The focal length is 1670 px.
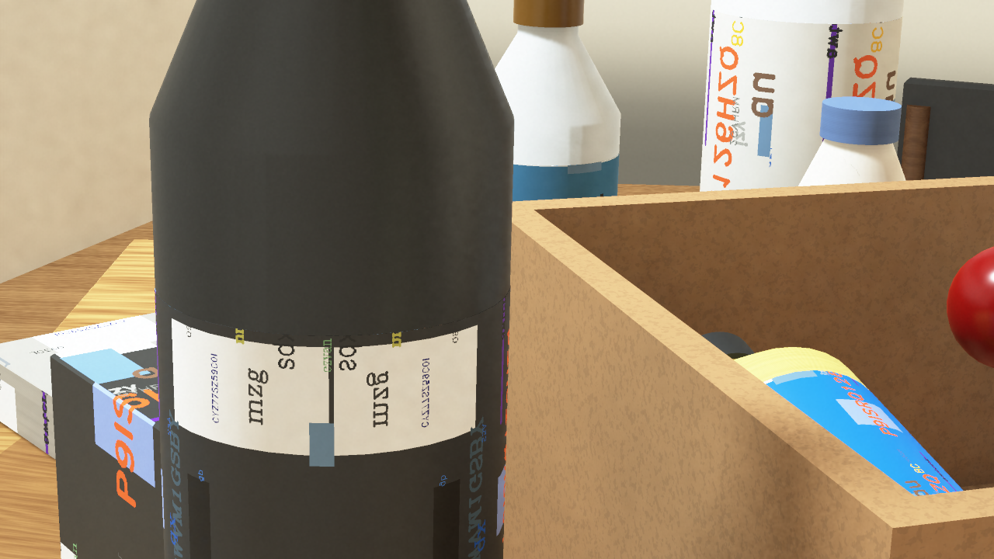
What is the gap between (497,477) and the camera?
361 millimetres

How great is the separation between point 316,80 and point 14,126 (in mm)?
3836

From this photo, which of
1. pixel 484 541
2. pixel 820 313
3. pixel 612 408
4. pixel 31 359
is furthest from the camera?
pixel 31 359

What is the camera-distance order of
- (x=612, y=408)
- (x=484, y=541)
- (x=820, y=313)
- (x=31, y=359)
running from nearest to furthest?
(x=484, y=541)
(x=612, y=408)
(x=820, y=313)
(x=31, y=359)

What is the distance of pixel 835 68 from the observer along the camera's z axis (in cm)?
74.5

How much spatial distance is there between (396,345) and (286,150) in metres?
0.04

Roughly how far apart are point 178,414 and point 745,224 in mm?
276

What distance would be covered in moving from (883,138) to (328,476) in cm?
36.2

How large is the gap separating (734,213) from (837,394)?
0.13 m

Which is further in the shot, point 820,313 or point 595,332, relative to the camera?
point 820,313

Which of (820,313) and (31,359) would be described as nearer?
(820,313)

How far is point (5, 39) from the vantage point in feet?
12.80

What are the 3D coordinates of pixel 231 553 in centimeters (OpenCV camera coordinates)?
(-5.4, 5.6, 34.3)

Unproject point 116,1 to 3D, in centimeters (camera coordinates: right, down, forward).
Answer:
(-97.8, -71.6, 430.4)

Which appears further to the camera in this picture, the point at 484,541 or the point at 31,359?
the point at 31,359

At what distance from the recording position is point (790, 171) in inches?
29.85

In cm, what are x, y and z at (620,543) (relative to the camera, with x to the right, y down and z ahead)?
(3.4, 7.2, 45.6)

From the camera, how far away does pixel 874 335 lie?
600 mm

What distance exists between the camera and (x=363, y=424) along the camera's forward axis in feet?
1.09

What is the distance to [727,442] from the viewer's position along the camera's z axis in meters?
0.39

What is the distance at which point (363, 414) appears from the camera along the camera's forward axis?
330 millimetres

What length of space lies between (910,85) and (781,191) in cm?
147.3

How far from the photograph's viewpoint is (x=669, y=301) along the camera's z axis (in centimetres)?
57.1
